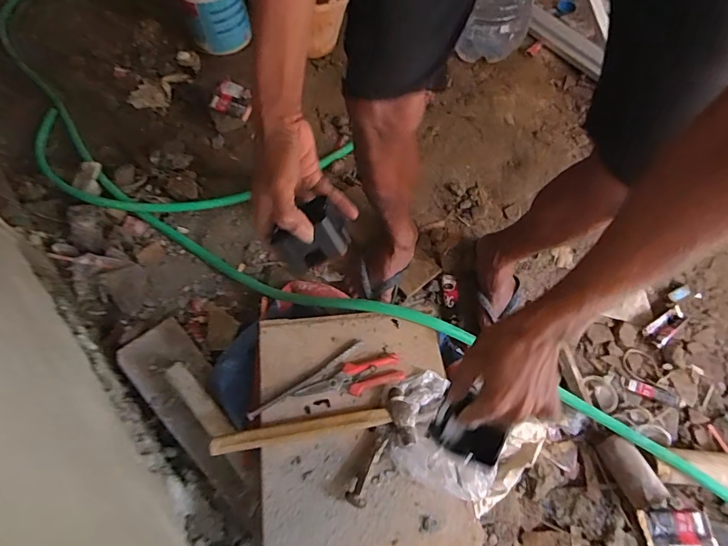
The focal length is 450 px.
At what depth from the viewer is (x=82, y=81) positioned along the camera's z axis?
1165 mm

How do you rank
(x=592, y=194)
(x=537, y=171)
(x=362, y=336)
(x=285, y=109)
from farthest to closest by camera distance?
(x=537, y=171), (x=362, y=336), (x=592, y=194), (x=285, y=109)

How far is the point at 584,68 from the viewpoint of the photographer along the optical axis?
1.269 meters

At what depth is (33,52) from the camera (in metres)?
1.227

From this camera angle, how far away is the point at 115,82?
1.187 metres

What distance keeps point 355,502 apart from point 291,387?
0.185 m

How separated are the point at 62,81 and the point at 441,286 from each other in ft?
3.657

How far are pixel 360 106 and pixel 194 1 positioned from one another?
849 mm

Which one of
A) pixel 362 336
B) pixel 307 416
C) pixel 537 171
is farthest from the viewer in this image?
pixel 537 171

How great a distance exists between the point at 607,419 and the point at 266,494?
0.609m

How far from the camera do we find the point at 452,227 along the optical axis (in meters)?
1.023

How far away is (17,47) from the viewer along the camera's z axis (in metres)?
1.207

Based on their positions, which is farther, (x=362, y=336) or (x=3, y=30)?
(x=3, y=30)

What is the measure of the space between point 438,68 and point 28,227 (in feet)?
2.930

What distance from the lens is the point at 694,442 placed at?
807mm

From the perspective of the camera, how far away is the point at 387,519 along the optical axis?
24.17 inches

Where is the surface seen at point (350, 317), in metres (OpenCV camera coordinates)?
(-0.022, 0.075, 0.752)

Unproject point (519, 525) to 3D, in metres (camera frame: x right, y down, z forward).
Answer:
(0.256, 0.416, 0.736)

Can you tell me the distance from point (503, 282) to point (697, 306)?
0.434 m

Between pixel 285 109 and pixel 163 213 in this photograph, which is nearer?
pixel 285 109

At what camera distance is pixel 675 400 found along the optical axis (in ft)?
2.747

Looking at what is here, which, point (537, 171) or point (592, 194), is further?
point (537, 171)

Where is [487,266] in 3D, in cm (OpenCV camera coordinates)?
(24.6, -1.3, 88.9)
